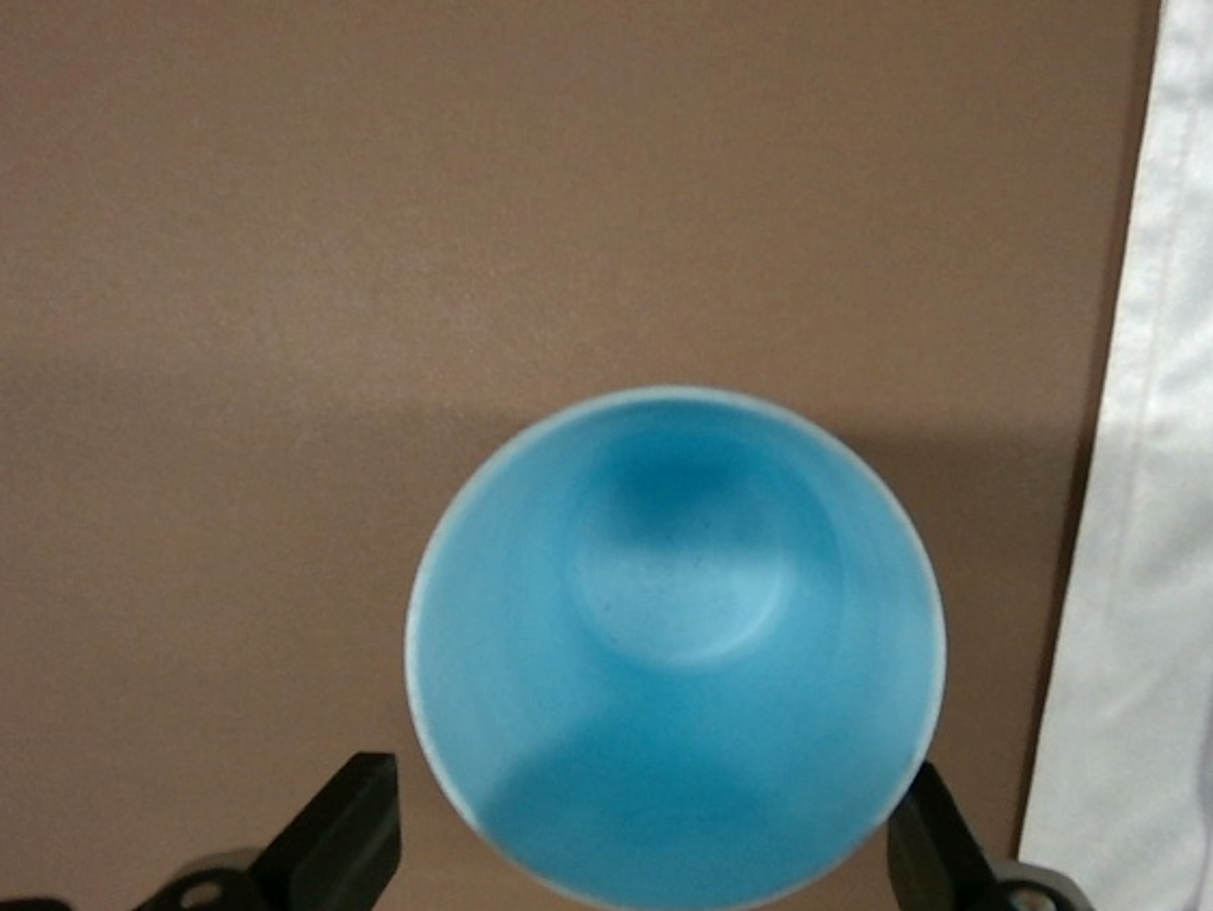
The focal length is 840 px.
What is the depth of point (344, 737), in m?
0.203
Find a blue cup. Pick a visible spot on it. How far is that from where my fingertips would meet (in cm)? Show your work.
Where the fingertips would meet: at (645, 798), depth ≈ 16.4 cm
Blue cup: at (678, 629), depth ≈ 20.0 cm
Ahead = object depth − fingertip depth = 20.0 − 16.4 = 3.6 cm
Right of the fingertips ≈ 0.6 cm
Down from the fingertips ≈ -2.7 cm
Straight-line distance = √(ahead² + right² + down²) = √(3.6² + 0.6² + (-2.7)²) = 4.5 cm
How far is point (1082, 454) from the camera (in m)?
0.199
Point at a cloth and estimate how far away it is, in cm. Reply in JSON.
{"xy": [1205, 780], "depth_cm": 20.3}
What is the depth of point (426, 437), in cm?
19.8
